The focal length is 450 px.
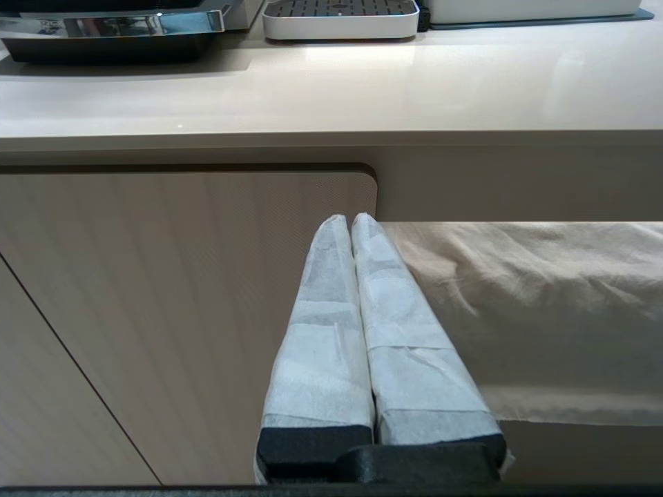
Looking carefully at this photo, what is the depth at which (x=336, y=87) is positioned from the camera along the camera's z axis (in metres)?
0.453

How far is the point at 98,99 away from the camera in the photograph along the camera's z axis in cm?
44.1

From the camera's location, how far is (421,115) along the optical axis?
1.328 ft

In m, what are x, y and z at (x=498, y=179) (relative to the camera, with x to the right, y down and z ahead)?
(0.155, -0.064, 0.423)

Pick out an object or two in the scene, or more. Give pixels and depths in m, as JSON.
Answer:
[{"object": "worktop", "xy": [311, 76], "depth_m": 0.475}]

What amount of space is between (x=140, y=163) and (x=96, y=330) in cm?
27.5

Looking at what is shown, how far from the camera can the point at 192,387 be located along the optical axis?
0.662 m

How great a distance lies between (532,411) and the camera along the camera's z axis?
2.408ft

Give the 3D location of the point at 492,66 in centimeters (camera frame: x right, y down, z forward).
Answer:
(17.4, -19.7, 49.3)

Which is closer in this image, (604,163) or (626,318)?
(604,163)

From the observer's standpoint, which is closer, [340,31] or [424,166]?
[424,166]

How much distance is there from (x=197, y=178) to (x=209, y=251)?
92 mm

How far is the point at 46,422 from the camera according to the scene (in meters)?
0.758

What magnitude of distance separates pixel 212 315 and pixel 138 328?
0.108 metres

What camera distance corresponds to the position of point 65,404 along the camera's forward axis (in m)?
0.710

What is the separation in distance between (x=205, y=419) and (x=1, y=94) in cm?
54.3

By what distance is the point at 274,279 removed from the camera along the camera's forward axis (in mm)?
497

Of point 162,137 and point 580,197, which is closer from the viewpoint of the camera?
point 162,137
